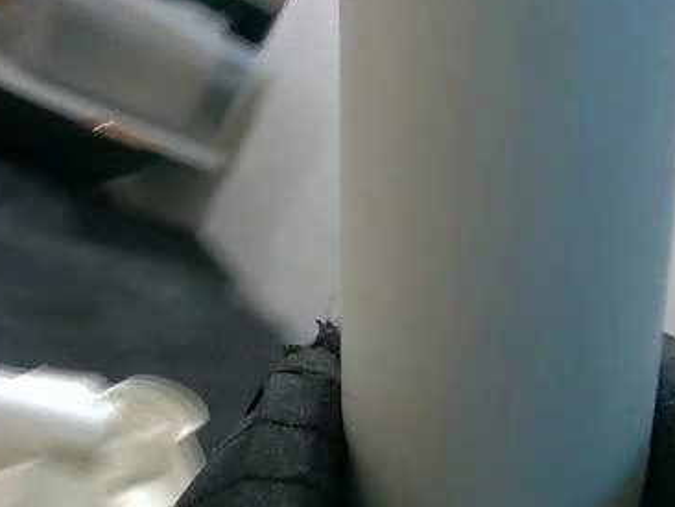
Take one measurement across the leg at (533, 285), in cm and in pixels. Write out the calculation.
Real size ≈ 2.9 cm
Edge pixels: (342, 285), (664, 285)
Size in the image = 664 - 342 = 322 px
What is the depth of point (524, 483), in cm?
6.5
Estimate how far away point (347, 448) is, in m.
0.07
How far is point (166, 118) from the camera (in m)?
0.93
